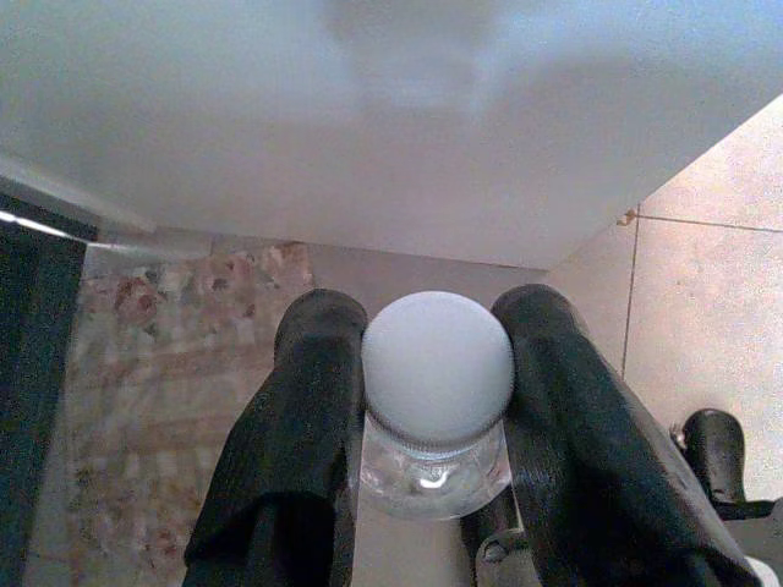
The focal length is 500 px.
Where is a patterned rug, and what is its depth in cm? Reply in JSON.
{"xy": [173, 339], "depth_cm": 67.7}
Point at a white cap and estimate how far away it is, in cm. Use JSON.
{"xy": [436, 351], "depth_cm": 8.2}
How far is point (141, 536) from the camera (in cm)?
65.1
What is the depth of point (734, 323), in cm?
61.3
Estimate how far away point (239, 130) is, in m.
0.29
